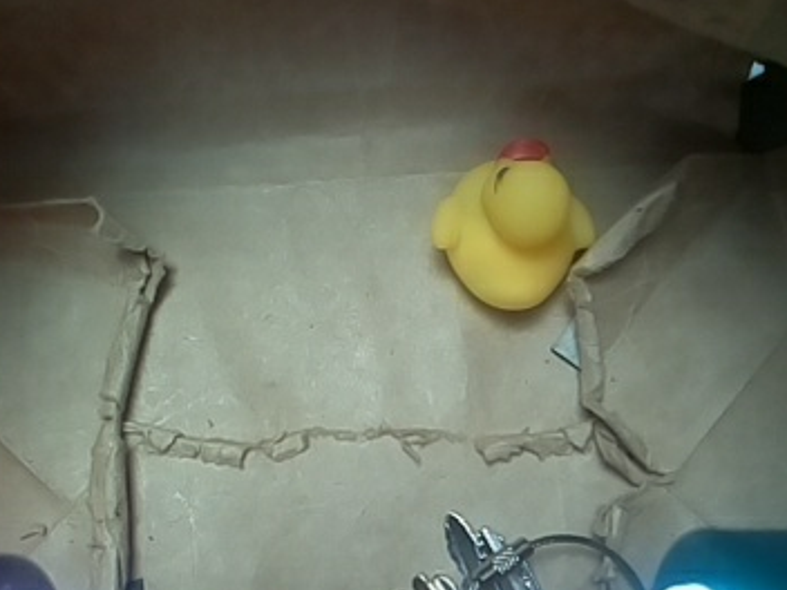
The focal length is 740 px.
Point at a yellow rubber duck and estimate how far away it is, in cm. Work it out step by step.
Pixel: (510, 231)
Endpoints: (473, 171), (554, 286)
Size in pixels = √((554 − 473)² + (286 − 171)²) = 141 px
True size ≈ 3.2 cm
Distance from the camera = focal length × true size ÷ size in pixels = 740 × 3.2 ÷ 141 = 16.8 cm
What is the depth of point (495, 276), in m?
0.165
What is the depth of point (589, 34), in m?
0.168
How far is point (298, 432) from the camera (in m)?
0.170
